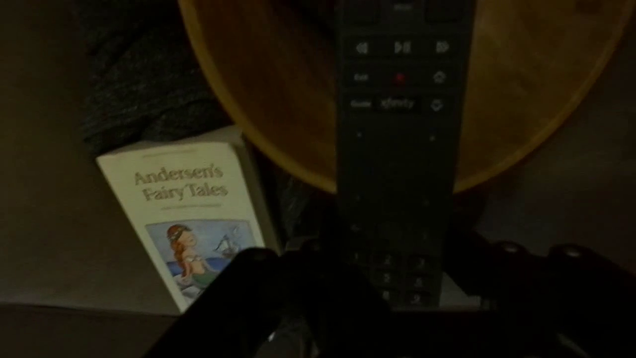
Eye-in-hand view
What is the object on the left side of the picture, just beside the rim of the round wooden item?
It is a book of Andersen's Fairy Tales.
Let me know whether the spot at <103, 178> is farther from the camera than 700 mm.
No
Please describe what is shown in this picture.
In a dimly lit scene, a robotic gripper is positioned near a dark remote control that lies in front of a round wooden bowl, with a paperback book resting to the left.
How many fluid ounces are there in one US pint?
16 fluid ounces
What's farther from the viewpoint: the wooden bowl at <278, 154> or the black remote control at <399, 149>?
That would be the wooden bowl.
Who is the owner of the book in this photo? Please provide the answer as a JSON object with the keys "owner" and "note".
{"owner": null, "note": "The owner of the book cannot be determined from the photo."}
